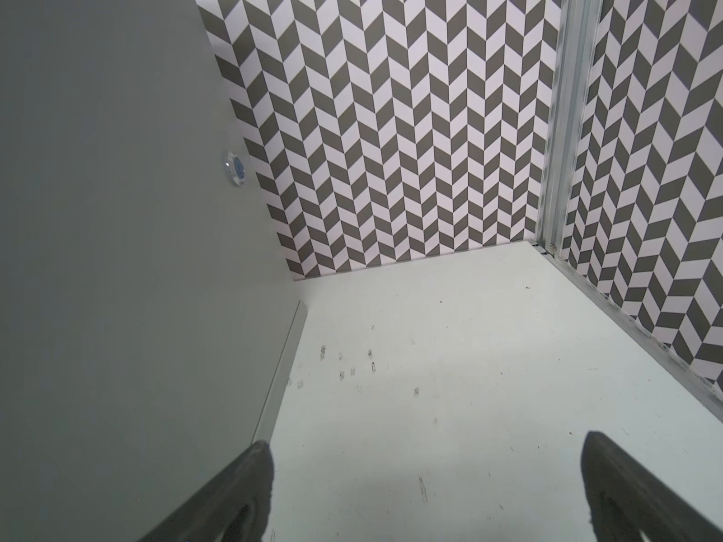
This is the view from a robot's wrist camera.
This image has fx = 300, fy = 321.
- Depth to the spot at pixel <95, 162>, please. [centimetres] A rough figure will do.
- 15 cm
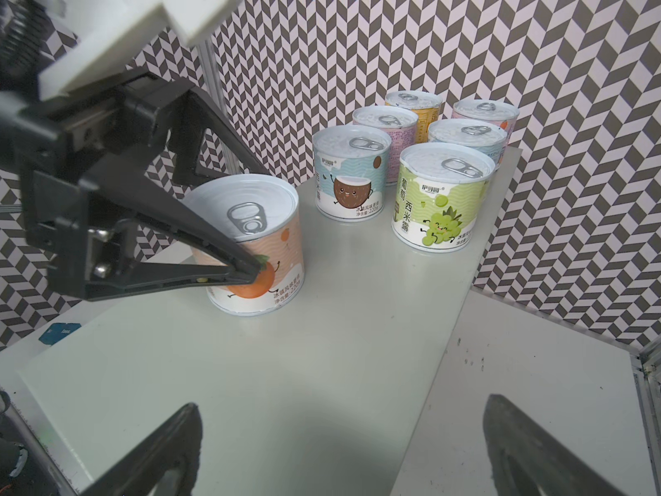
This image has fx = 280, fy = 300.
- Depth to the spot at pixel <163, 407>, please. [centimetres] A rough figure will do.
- 14 cm
